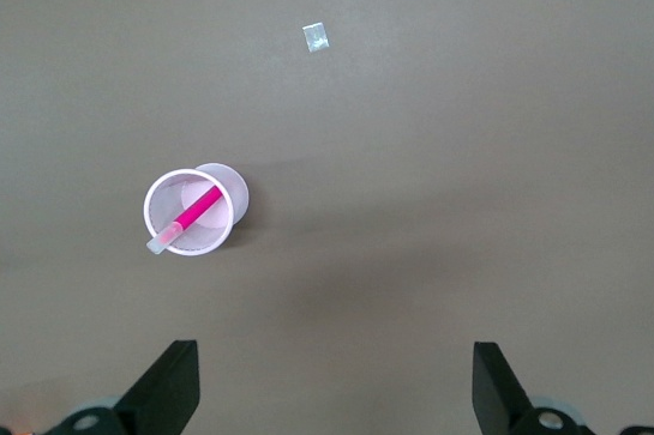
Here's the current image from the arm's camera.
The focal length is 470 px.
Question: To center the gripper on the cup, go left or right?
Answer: Should be left.

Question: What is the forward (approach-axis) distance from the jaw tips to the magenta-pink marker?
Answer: Roughly 306 mm ahead of the tips.

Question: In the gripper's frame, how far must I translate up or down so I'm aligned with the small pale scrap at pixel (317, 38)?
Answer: Go 189 mm up.

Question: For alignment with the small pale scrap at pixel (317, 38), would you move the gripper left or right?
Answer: From what I can see, left.

